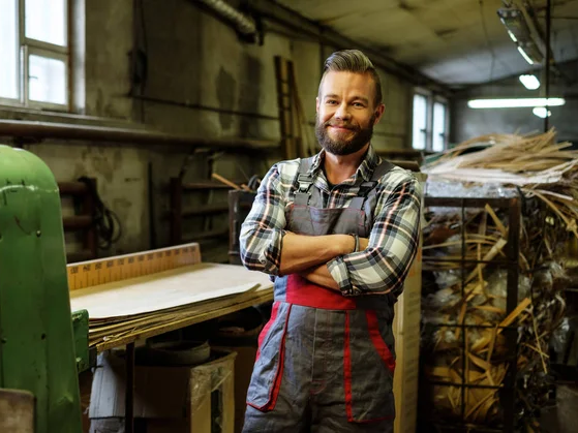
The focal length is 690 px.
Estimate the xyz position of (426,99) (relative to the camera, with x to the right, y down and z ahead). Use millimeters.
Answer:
(2959, -2514, 14802)

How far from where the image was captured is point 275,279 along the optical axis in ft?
6.61

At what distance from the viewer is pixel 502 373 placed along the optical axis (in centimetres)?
353

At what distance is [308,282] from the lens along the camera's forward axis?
1893mm

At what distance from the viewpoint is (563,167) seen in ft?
13.8

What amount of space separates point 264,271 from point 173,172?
453 cm

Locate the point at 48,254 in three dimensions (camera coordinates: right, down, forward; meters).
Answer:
(-0.47, 0.07, 1.33)

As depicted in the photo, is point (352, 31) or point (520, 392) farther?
point (352, 31)

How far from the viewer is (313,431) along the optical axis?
1.83m

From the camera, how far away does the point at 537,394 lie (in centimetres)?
413

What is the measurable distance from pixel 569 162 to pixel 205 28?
3.84m

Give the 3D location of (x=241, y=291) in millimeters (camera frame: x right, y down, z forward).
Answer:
(-179, 284, 2590)

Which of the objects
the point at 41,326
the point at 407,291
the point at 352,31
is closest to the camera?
the point at 41,326

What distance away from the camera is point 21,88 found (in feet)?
15.1

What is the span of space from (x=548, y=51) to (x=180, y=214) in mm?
3644

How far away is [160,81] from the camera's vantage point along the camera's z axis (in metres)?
6.01

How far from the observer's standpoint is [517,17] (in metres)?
6.66

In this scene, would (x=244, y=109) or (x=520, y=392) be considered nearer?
(x=520, y=392)

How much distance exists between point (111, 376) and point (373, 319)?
45.3 inches

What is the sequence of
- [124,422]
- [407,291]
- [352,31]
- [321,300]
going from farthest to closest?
[352,31] → [407,291] → [124,422] → [321,300]

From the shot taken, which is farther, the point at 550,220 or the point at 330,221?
the point at 550,220

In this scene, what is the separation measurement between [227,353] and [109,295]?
563 millimetres

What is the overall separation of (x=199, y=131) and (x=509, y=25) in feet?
10.7
